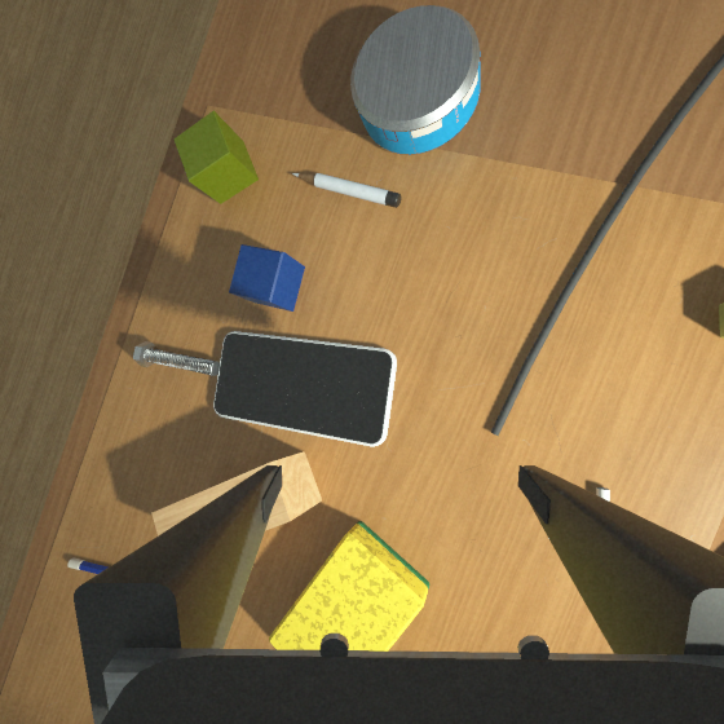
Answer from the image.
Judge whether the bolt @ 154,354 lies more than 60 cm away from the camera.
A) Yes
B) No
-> B
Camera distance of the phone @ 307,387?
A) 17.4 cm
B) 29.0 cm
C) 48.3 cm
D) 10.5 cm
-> B
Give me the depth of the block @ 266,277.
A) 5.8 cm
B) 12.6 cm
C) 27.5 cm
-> C
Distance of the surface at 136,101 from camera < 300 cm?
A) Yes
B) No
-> A
